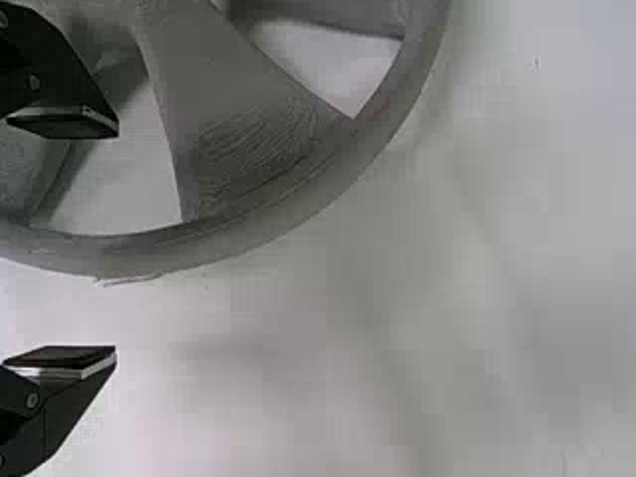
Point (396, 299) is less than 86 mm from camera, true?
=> No
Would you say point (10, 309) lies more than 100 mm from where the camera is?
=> Yes
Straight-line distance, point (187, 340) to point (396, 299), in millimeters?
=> About 99 mm
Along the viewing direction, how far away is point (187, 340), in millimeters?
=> About 198 mm
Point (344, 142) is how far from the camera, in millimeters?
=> About 169 mm
